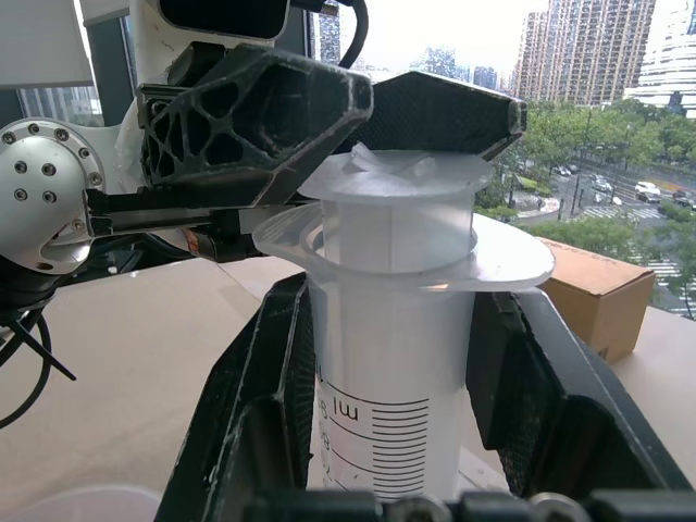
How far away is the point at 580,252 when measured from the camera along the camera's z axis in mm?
419

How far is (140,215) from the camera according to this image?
93 millimetres

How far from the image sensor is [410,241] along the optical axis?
0.232 feet

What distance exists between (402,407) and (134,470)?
28.1 cm

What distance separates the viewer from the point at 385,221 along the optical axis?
6.9cm

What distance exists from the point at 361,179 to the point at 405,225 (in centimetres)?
1.0

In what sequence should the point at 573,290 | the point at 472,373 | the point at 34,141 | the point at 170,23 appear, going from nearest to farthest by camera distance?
the point at 472,373, the point at 170,23, the point at 34,141, the point at 573,290

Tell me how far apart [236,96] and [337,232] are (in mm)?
27

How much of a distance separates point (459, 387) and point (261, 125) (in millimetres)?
63

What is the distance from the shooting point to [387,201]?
6.6cm

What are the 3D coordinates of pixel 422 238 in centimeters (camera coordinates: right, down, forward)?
(1.3, -0.4, 7.1)

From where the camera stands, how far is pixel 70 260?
20.5 cm

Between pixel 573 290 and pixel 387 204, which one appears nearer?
pixel 387 204

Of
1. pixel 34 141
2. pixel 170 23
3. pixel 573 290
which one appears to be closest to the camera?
pixel 170 23

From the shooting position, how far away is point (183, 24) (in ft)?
0.417

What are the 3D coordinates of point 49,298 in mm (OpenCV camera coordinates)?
(-154, 20, 223)

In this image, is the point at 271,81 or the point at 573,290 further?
the point at 573,290

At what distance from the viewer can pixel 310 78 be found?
58 millimetres

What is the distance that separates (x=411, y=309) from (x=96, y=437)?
1.101 ft

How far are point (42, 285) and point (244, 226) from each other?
0.517ft

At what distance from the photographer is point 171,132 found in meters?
0.085

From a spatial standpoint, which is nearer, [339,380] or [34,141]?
[339,380]

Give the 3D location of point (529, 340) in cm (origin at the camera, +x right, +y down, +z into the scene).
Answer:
(2.9, 1.3, 6.7)
